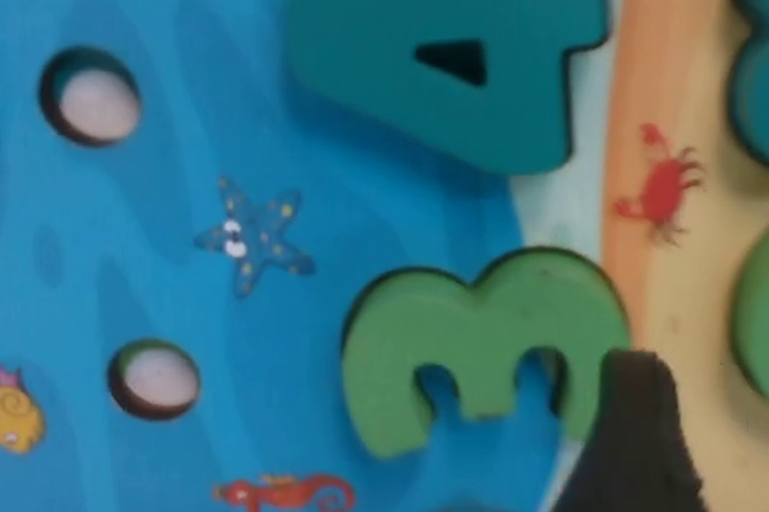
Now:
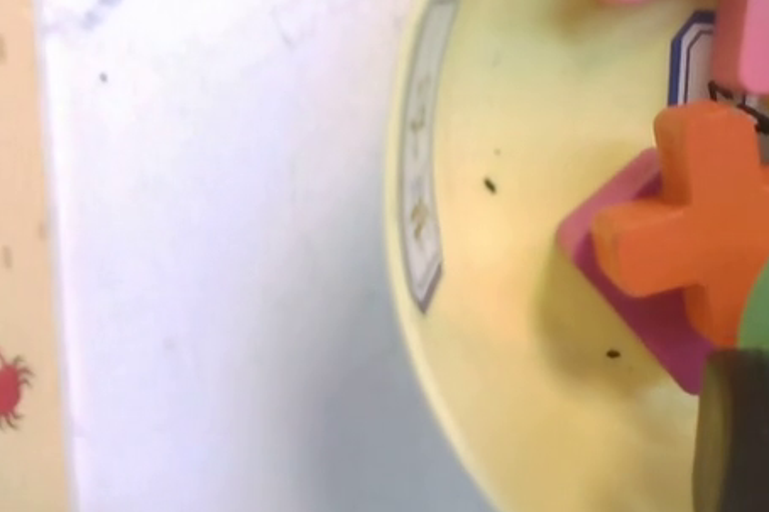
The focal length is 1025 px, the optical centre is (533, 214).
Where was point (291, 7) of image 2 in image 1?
out of view
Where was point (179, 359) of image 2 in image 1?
out of view
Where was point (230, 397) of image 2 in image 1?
out of view
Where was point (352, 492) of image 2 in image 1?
out of view
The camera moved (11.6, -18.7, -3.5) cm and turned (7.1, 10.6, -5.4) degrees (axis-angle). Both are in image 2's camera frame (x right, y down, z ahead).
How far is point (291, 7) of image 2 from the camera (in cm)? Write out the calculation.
Same point in image 1: out of view, so can't triangulate
Depth by eye ~ 14.7 cm
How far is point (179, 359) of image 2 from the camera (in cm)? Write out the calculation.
Same point in image 1: out of view, so can't triangulate
Depth by eye ~ 15.3 cm
